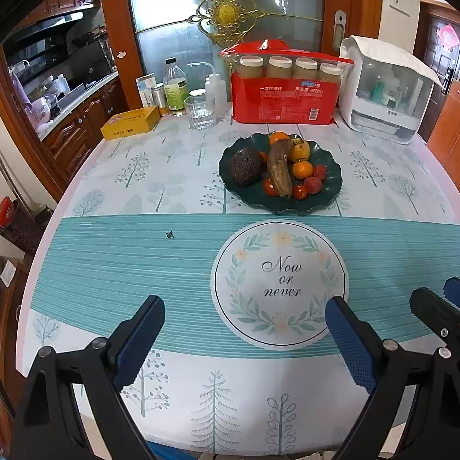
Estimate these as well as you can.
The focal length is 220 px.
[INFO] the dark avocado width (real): 5.7 cm
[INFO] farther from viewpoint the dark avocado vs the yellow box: The yellow box
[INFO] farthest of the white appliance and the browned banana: The white appliance
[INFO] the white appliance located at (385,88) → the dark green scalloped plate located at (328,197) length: 43.3 cm
